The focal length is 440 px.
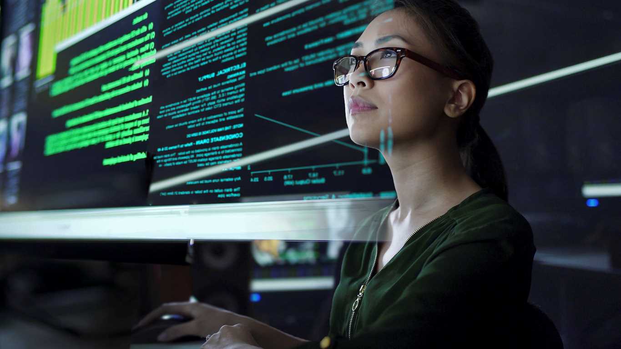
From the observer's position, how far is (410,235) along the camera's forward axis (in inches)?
20.4

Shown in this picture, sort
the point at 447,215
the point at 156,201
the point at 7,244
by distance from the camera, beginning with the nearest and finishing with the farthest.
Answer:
the point at 447,215, the point at 156,201, the point at 7,244

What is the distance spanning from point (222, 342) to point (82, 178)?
2.52ft

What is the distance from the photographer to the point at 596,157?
577mm

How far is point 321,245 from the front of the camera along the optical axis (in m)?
0.66

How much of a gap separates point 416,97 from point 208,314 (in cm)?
47

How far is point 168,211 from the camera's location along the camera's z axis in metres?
0.86

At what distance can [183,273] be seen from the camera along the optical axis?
0.82 m

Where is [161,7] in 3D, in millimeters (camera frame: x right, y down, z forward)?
(-326, -365, 960)

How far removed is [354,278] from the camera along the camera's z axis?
570 mm

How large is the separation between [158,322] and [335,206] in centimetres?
39

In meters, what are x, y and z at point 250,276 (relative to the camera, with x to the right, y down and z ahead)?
(-0.10, 0.17, 0.74)

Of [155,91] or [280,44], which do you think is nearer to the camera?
[280,44]

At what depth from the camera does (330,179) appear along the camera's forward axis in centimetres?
62

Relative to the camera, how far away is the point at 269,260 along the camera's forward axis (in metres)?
0.72

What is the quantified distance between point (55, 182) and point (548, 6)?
124 centimetres

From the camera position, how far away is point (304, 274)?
2.25ft

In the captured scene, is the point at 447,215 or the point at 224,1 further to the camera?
the point at 224,1

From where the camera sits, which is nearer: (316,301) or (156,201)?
(316,301)

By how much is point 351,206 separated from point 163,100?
523 mm

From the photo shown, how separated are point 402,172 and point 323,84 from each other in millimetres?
194

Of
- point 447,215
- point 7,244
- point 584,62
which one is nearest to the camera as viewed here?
point 447,215

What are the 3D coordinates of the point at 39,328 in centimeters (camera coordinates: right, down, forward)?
(-74, 42, 120)
